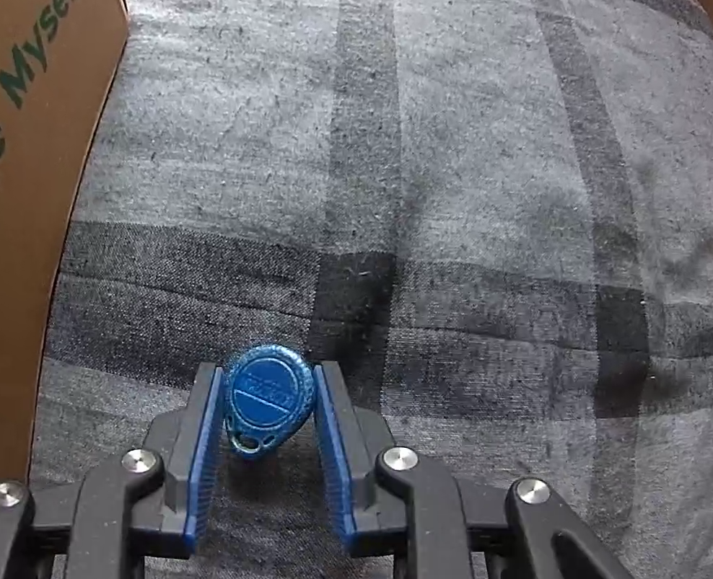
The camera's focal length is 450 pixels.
| the blue key fob depth | 115 millimetres |
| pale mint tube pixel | Not in this picture |
| distance from camera to the surface at (613, 378) | 155 millimetres |
| range to the surface at (42, 240) | 121 millimetres |
